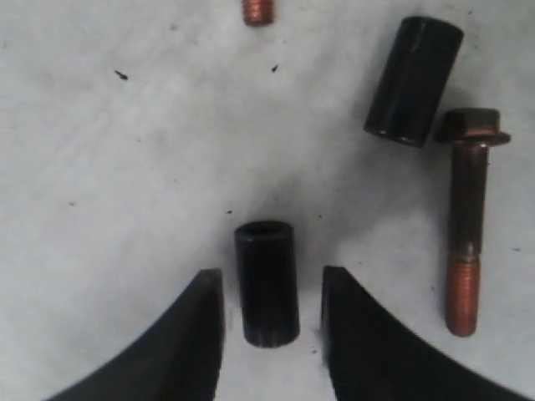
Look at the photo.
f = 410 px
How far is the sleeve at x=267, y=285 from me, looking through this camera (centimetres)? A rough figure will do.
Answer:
Depth: 12 centimetres.
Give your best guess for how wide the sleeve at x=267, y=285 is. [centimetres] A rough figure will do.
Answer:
Around 2 centimetres, I'd say.
